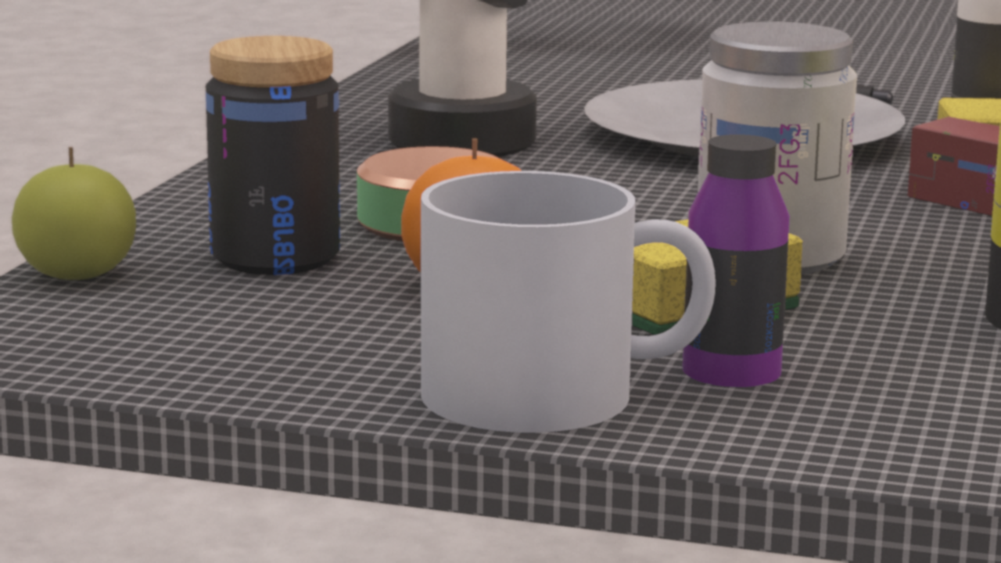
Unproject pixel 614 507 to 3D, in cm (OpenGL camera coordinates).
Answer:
(4.6, -9.2, -87.9)

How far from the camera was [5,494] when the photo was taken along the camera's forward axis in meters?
2.585

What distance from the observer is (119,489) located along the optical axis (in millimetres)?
2603

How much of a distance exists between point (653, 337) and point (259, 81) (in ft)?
0.865

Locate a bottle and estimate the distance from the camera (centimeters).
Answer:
(741, 264), 94.8 centimeters

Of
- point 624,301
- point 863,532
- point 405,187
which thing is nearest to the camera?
point 863,532

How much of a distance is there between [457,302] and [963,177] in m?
0.455

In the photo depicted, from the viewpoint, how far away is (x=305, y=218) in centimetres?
110.8

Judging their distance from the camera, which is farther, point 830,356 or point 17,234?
point 17,234

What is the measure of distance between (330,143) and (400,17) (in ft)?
14.921

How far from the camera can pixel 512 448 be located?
0.891 m

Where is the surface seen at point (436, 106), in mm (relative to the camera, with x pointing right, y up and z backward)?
(-40, 109, -1348)

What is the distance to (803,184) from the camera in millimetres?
1108

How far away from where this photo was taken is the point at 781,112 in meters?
1.096

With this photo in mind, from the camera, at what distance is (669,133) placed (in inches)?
55.65

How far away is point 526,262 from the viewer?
88.7 centimetres

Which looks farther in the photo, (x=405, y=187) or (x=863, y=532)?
(x=405, y=187)

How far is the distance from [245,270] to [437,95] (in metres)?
0.288
